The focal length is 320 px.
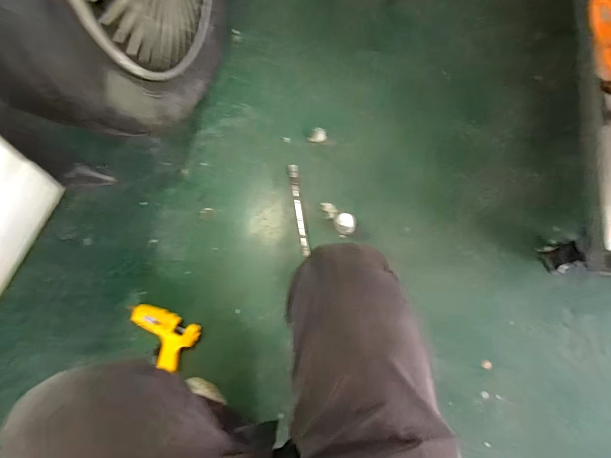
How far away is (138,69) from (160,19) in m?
0.104

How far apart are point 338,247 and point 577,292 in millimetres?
584

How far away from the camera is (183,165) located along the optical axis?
832mm

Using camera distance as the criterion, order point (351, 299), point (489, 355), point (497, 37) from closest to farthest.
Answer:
1. point (351, 299)
2. point (489, 355)
3. point (497, 37)

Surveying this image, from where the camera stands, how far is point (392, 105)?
794mm

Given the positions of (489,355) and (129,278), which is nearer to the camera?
(489,355)

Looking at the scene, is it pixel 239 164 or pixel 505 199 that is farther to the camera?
pixel 239 164

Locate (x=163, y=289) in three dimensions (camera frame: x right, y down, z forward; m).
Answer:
(-0.349, 0.150, 0.786)

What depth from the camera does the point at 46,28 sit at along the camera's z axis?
423 millimetres

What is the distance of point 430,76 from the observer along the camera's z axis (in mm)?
788

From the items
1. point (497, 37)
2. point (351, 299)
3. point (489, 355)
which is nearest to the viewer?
point (351, 299)

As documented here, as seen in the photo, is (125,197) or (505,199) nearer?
(505,199)

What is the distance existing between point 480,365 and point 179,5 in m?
0.972

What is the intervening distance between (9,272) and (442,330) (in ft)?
2.701

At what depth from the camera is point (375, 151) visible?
784 millimetres

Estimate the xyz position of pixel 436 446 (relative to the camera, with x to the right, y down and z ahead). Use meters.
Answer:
(0.157, 0.259, 0.381)

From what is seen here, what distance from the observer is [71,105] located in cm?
49.3

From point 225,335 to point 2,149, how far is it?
55.6cm

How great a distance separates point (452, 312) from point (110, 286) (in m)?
0.836

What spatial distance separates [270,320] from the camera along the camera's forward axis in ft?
2.559

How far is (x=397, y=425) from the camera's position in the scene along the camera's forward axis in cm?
39.2

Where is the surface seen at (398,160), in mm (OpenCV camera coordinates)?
(221, -164, 764)

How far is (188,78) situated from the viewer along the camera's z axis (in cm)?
73.1
